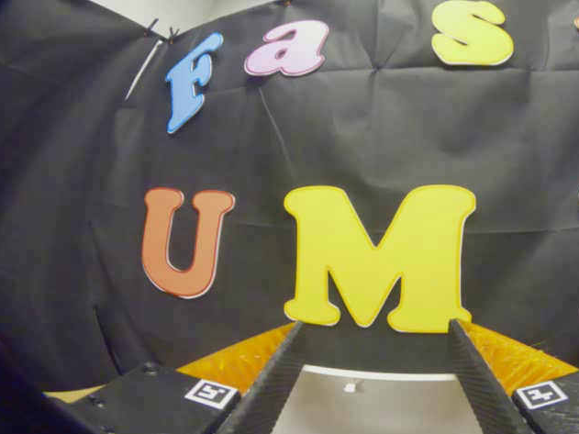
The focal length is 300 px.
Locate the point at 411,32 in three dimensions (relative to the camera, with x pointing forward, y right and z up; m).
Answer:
(0.485, 0.235, 0.465)

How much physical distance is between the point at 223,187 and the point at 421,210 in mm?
425

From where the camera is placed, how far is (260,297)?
582 millimetres

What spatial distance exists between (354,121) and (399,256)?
0.298 meters

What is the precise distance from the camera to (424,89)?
1.533 ft

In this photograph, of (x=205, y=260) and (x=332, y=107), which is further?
(x=205, y=260)

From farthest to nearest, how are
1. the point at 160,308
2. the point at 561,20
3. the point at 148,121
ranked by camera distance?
the point at 148,121 → the point at 160,308 → the point at 561,20

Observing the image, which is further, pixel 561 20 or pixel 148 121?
pixel 148 121

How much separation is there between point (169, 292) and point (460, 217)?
694 mm

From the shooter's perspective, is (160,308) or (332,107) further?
(160,308)

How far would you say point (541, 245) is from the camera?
34.7cm

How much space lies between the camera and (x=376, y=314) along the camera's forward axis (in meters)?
0.477

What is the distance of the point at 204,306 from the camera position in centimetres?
64.2

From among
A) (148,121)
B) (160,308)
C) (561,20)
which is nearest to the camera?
(561,20)

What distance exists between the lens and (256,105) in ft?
2.084

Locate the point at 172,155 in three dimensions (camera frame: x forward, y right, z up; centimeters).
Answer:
(75.0, -33.3, 17.6)

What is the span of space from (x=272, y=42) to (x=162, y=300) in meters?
0.805

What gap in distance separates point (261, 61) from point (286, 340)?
73.3 centimetres

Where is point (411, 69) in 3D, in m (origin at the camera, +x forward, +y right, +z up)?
(0.482, 0.226, 0.340)

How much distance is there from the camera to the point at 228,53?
0.728m

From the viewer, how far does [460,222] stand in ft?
1.379

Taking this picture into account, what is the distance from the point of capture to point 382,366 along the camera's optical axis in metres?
0.465

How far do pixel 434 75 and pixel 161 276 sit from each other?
0.830m
